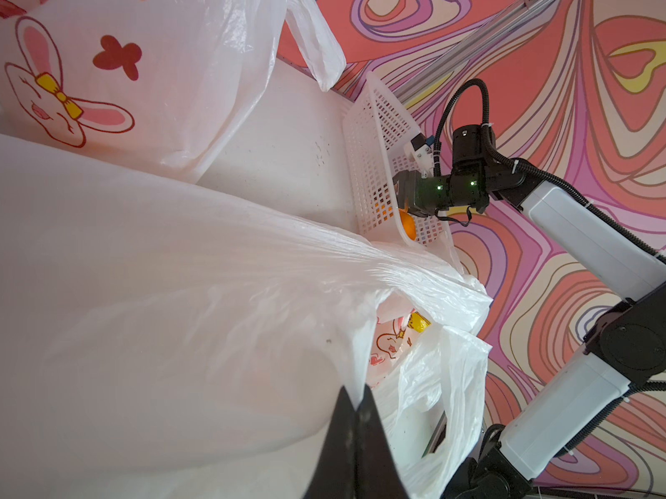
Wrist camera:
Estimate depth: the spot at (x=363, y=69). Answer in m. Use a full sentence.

The spot at (x=363, y=69) lies at roughly 0.660 meters from the camera.

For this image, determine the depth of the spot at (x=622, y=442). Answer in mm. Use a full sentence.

From the viewpoint of this photo, the spot at (x=622, y=442) is 555 millimeters away.

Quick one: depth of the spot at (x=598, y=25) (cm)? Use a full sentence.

The estimated depth of the spot at (x=598, y=25) from the camera is 52.6 centimeters.

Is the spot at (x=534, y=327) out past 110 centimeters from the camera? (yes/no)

no

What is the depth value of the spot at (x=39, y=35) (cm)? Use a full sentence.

The distance between the lens and the spot at (x=39, y=35) is 17.3 centimeters.

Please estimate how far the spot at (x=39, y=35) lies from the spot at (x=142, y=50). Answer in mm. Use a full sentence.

Going straight from the spot at (x=39, y=35) to the spot at (x=142, y=50) covers 52 millimeters.

